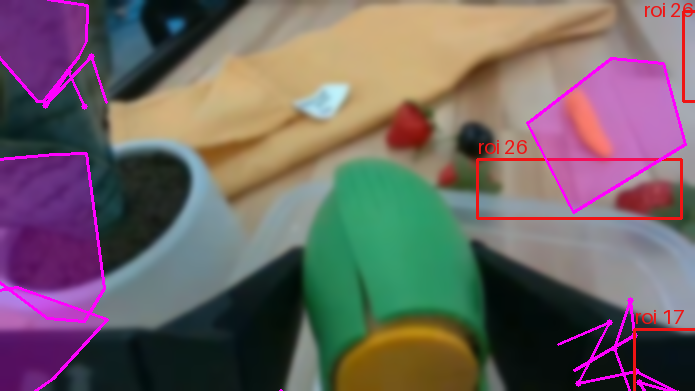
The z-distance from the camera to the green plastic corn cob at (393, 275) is 75 mm.
